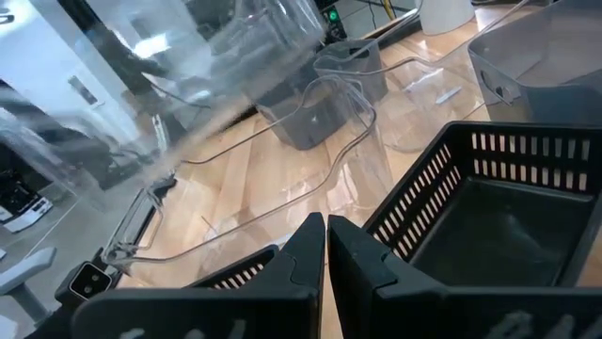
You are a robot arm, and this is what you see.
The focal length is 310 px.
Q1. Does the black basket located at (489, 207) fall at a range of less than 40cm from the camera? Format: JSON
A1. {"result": true}

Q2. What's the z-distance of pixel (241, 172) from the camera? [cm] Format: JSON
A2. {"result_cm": 50.0}

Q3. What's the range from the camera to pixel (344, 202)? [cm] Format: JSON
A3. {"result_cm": 32.7}

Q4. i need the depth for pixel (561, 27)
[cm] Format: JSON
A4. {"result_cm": 39.1}

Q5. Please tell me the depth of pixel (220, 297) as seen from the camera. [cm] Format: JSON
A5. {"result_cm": 3.5}

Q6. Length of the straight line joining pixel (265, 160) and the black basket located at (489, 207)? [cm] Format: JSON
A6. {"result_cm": 33.0}

